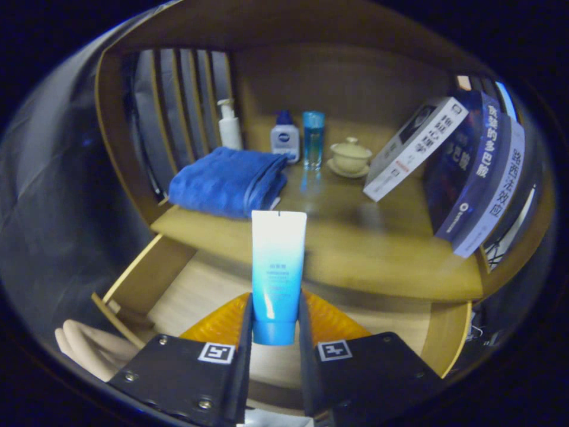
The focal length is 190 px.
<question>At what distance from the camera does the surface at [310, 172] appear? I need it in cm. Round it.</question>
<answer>39 centimetres</answer>
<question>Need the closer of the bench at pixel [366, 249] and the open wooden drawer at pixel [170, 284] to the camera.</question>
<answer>the bench</answer>
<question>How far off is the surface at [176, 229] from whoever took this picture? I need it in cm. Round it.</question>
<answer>26 centimetres</answer>
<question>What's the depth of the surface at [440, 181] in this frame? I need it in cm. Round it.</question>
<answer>24 centimetres</answer>
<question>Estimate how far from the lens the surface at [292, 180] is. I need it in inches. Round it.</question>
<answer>14 inches</answer>
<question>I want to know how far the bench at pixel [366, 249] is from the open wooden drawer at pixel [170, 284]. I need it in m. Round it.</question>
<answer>0.34 metres</answer>
